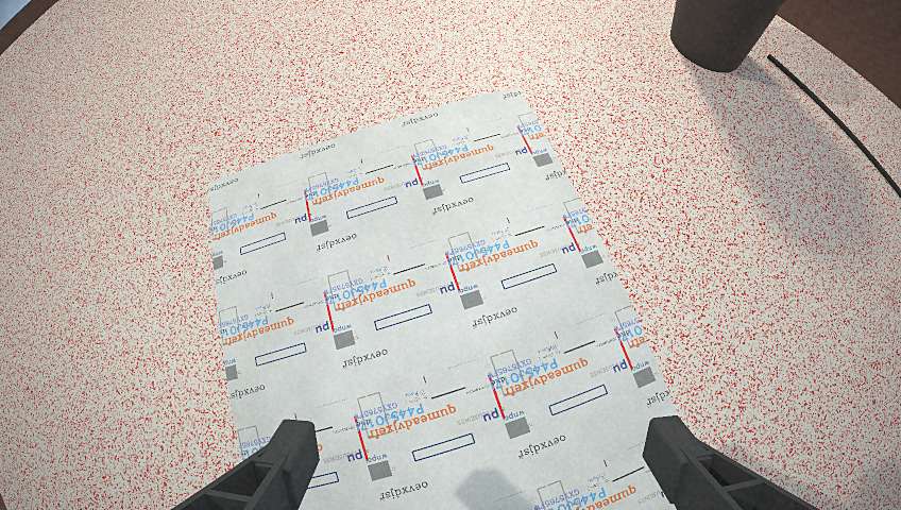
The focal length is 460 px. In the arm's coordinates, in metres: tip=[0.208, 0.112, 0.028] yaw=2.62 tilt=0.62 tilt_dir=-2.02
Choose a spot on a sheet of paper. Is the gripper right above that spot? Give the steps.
Sheet of paper: pixel (435, 320)
Going straight down, the gripper lands at: (483, 449)
Gap right in the picture ≈ -0.023 m
Gap up in the picture ≈ 0.063 m
Picture right, in the arm's axes = (cos(yaw), sin(yaw)) = (cos(2.62), sin(2.62)) = (-0.867, 0.498)
Picture up, in the arm's axes = (-sin(yaw), cos(yaw)) = (-0.498, -0.867)
Move = gap right × picture right + gap up × picture up = -0.023 × (-0.867, 0.498) + 0.063 × (-0.498, -0.867) = (-0.011, -0.066) m
Goal = tip + move = (0.208, 0.112) + (-0.011, -0.066) = (0.197, 0.046) m
Distance to move = √((-0.011)² + (-0.066)²) = 0.067 m
Lined up (within 0.02 m)? 0.067 ≥ 0.02, so no
